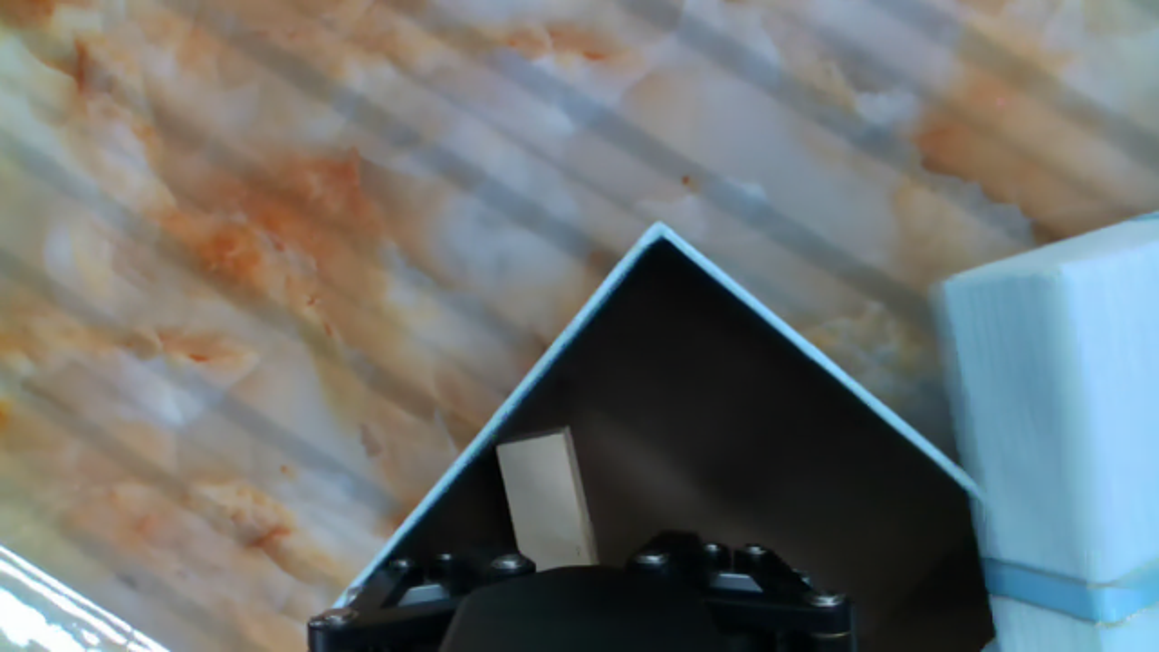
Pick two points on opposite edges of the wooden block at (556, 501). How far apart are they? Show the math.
Physical size ~ 2.4 cm
Opposite edges: (511, 511), (584, 495)
Size in pixels = sqrt((584 - 511)**2 + (511 - 495)**2) = 75 px
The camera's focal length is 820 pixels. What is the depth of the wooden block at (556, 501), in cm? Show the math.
Distance = focal length * physical size / size in pixels = 820 * 2.4 / 75 = 26.2 cm
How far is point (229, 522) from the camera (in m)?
0.310
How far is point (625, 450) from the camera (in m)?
0.284
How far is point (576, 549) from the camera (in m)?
0.257
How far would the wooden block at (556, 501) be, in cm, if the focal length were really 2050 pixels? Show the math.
Distance = focal length * physical size / size in pixels = 2050 * 2.4 / 75 = 65.6 cm
